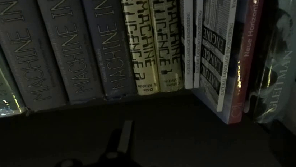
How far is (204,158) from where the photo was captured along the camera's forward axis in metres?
0.339

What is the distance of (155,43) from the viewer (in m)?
0.277

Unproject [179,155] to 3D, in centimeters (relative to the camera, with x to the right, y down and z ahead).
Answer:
(4.6, 10.4, 34.7)

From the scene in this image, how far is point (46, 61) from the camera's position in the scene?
0.843 ft

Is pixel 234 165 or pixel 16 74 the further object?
pixel 234 165

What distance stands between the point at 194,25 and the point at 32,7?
16.0 cm

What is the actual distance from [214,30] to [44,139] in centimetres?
31.1

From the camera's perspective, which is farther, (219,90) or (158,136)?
(158,136)

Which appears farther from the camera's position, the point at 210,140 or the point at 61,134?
the point at 61,134

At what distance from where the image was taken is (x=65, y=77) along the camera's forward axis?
27.1 centimetres

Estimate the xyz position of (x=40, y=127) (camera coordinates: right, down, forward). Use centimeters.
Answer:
(-18.4, 7.6, 42.5)

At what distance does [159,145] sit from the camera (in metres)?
0.367

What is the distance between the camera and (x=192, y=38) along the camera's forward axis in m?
0.273

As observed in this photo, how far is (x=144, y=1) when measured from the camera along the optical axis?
254mm

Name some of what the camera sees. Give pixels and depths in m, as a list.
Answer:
- shiny pale book [295,31]: 0.224 m
- glossy red book [249,60]: 0.246 m

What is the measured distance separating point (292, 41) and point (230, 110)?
0.091 m

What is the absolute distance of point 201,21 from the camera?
262 mm

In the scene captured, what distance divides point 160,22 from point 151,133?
197 mm
